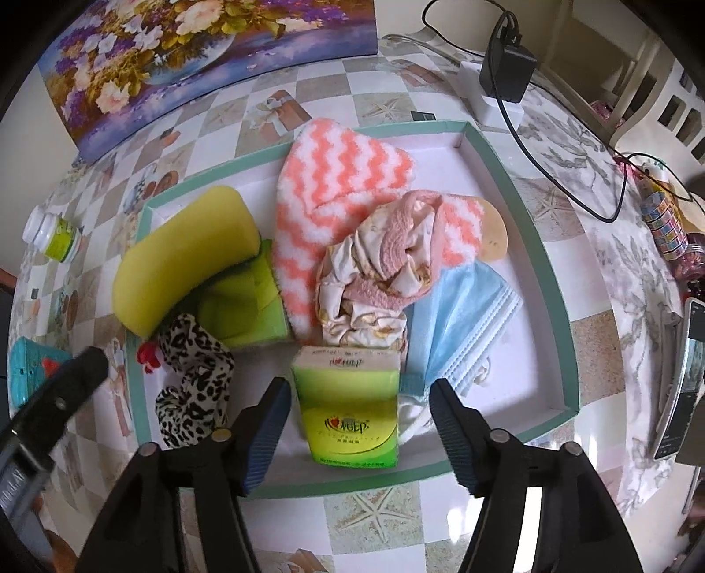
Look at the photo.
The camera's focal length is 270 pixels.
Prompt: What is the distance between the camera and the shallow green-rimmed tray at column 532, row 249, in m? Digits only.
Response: 0.151

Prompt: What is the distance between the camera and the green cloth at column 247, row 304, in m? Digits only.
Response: 0.134

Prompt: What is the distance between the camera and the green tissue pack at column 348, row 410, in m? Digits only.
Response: 0.114

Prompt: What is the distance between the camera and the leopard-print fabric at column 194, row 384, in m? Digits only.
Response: 0.122

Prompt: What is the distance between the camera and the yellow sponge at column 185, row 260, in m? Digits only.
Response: 0.118

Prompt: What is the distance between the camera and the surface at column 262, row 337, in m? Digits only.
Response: 0.143

